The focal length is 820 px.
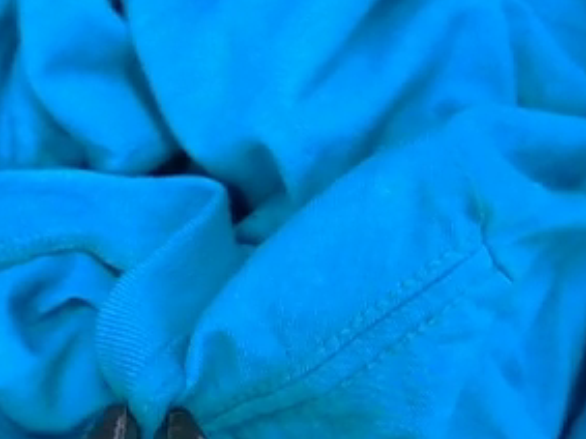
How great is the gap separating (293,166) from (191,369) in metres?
0.04

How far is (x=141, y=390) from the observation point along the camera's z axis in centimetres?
14.5

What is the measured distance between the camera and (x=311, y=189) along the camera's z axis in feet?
0.54

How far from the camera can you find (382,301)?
0.511ft

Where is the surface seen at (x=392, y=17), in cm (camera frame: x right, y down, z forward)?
(1.9, -3.9, 17.2)

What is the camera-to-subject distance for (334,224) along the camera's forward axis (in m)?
0.16

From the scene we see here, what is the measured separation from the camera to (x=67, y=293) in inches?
6.24

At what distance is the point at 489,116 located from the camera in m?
0.17

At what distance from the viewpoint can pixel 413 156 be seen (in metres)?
0.16

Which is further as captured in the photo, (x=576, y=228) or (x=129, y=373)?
(x=576, y=228)

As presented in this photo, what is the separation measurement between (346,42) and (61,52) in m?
0.06

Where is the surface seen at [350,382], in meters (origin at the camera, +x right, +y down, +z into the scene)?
(0.011, 0.030, 0.154)

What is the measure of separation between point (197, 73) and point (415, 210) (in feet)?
0.16

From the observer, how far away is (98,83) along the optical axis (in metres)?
0.16

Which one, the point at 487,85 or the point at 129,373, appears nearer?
the point at 129,373

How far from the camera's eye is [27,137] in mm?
166

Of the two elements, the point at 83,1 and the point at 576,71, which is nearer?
the point at 83,1

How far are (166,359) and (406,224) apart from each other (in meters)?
0.05

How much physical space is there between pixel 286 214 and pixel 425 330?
1.38 inches

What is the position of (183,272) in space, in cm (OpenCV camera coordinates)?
(-2.1, 1.0, 15.2)
